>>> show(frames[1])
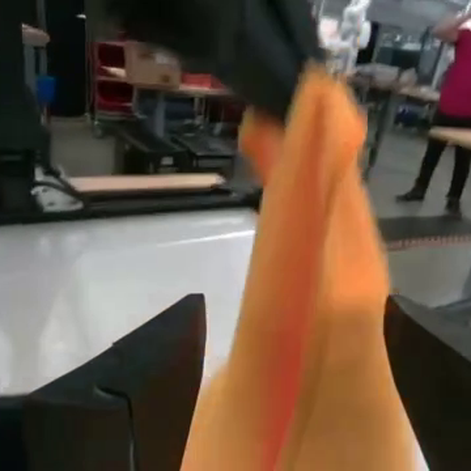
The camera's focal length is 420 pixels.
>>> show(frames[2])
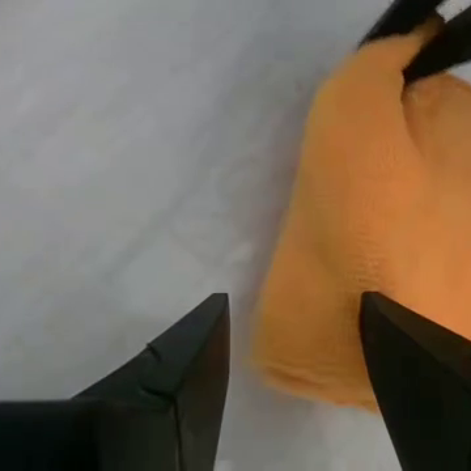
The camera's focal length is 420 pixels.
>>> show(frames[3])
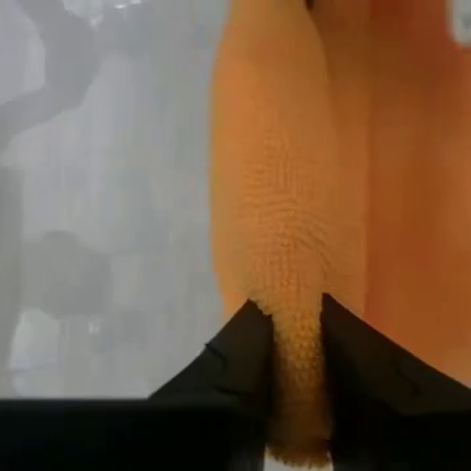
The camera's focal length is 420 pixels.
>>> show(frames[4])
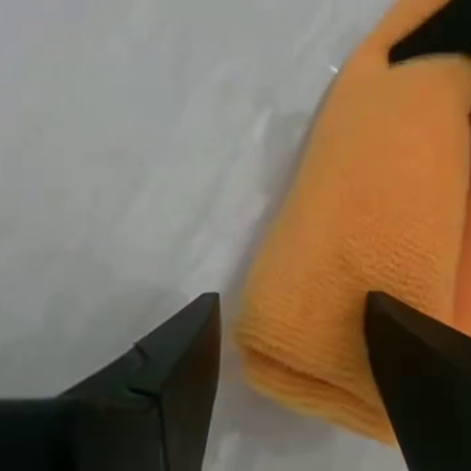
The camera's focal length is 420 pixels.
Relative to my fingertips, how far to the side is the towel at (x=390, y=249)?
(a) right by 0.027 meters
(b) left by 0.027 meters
(a)
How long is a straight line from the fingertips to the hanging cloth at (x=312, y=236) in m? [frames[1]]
0.019 meters.
